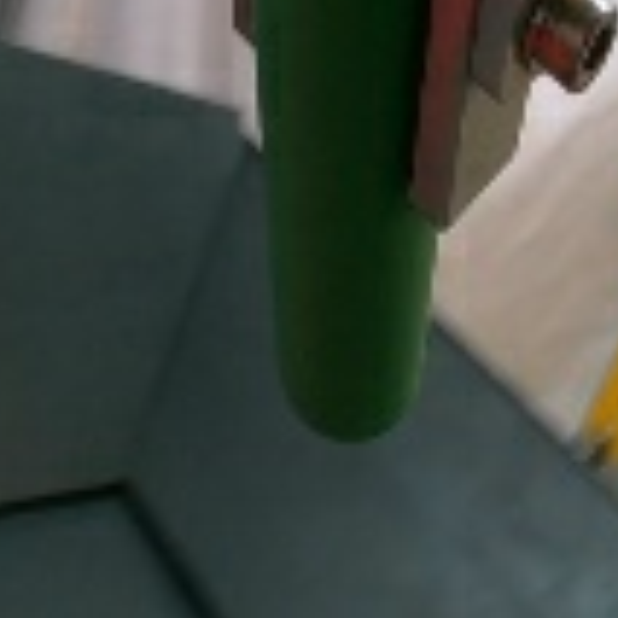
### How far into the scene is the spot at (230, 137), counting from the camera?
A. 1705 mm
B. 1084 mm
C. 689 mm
C. 689 mm

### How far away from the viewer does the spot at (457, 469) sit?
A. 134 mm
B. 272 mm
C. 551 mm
C. 551 mm

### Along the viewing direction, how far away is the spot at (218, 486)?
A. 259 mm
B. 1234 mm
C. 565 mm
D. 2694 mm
C. 565 mm

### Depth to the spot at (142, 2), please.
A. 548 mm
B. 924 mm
B. 924 mm

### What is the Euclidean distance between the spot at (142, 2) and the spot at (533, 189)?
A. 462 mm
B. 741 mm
A. 462 mm

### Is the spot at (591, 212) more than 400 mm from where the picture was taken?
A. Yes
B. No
A. Yes

